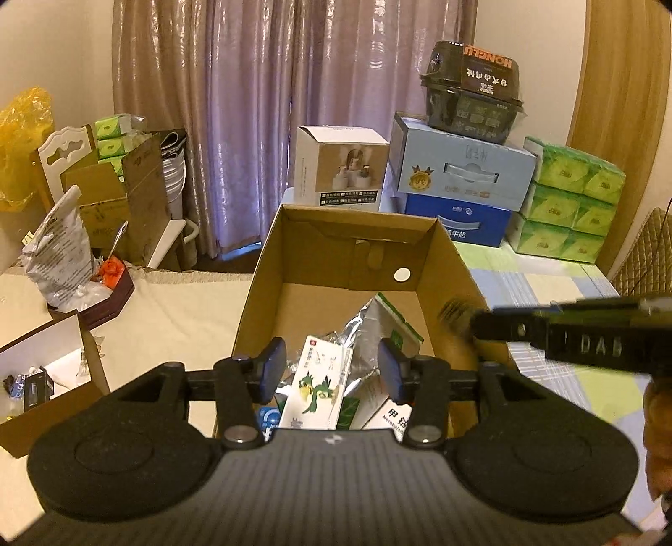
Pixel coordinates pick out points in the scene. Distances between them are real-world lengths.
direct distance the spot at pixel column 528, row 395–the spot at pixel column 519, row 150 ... 587 mm
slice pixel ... not found
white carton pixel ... column 339, row 167
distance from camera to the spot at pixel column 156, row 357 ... 637 mm
